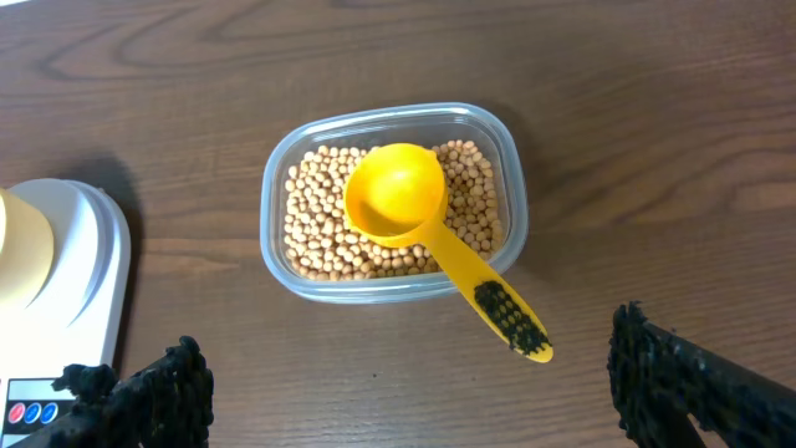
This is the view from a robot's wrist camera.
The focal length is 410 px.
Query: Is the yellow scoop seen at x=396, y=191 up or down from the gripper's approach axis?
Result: down
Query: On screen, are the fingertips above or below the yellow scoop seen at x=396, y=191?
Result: below
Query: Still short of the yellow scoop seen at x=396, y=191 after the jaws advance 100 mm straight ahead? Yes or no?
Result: yes
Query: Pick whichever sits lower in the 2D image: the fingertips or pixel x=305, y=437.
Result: pixel x=305, y=437
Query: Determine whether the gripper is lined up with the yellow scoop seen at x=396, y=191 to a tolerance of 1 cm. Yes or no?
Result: no
